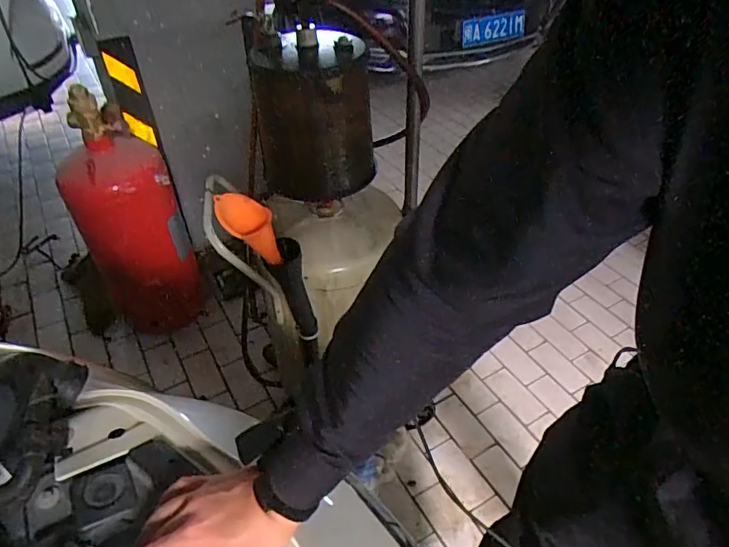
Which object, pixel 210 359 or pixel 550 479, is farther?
pixel 210 359

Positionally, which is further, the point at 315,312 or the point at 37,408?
the point at 315,312

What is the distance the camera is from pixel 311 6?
0.964 metres

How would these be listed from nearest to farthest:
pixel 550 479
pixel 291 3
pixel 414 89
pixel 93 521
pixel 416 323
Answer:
pixel 416 323 < pixel 93 521 < pixel 550 479 < pixel 291 3 < pixel 414 89

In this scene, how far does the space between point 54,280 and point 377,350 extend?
214.8 cm

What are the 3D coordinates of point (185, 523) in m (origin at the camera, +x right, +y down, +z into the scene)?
(-0.157, 0.219, 0.448)

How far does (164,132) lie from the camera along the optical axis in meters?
1.827

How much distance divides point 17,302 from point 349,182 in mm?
1465

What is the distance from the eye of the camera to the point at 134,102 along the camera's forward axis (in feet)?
5.566

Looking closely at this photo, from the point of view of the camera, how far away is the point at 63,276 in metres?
2.074

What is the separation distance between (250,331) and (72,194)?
66.6 cm

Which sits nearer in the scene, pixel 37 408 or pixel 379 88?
pixel 37 408

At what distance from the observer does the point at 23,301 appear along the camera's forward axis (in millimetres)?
1862

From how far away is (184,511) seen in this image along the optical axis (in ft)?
1.507

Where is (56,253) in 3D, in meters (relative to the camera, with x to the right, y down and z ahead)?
(-1.277, -0.085, 2.126)

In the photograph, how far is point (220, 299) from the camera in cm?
193.0

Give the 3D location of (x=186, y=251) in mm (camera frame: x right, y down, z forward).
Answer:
(-609, -75, 1751)

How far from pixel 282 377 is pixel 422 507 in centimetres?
58.9

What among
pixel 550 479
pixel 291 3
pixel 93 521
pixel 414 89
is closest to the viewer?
pixel 93 521

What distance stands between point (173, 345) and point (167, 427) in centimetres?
134.1

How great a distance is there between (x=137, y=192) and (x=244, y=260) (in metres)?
0.640

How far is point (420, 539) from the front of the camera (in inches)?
52.12

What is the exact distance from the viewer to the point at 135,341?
1.815 metres
